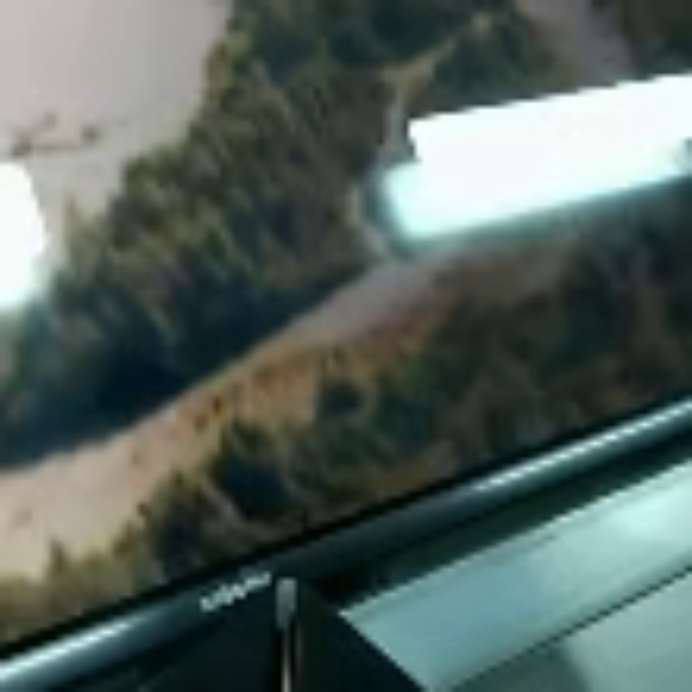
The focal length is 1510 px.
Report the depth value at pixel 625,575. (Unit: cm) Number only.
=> 56.9
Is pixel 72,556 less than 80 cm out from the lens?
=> Yes
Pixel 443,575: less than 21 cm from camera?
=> No
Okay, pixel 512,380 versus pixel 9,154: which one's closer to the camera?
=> pixel 9,154
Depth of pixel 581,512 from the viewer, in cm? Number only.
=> 56.5
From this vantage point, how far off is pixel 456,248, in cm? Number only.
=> 57.2
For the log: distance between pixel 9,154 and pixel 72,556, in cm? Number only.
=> 12.5
